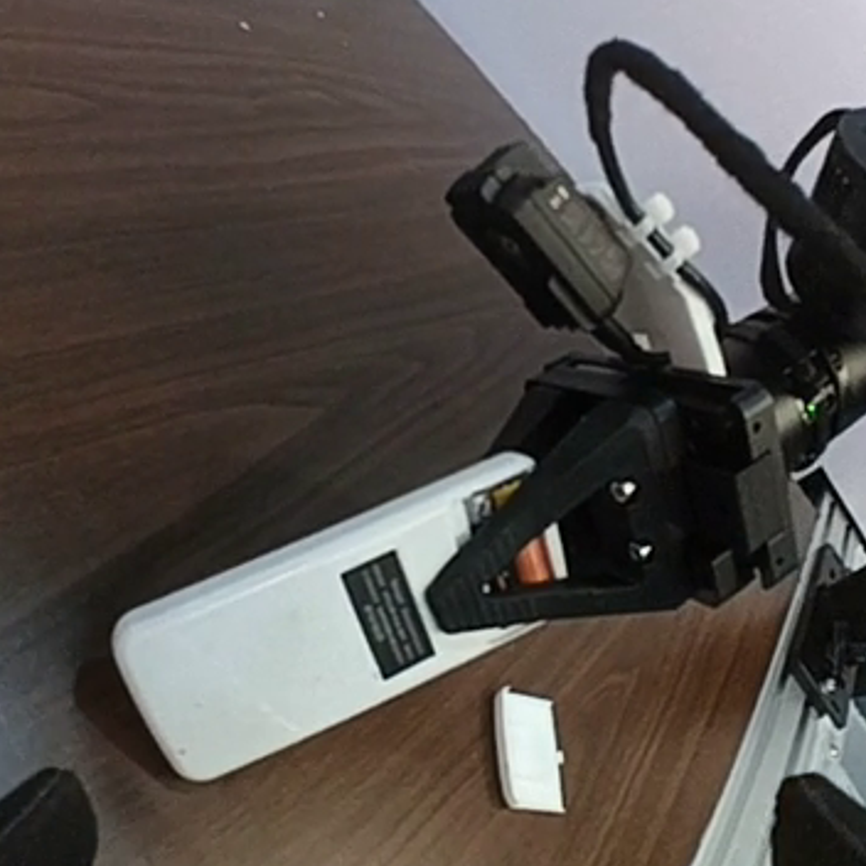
Operator: Packing a shelf left to right in the order shown in the photo, does the remote control near (279, 660) go in after or before the orange battery near (532, 557)?
Robot: before
Operator: To carry something from the remote control near (279, 660) over to the orange battery near (532, 557), which direction in the camera image does the arm travel, left or right?
Robot: right
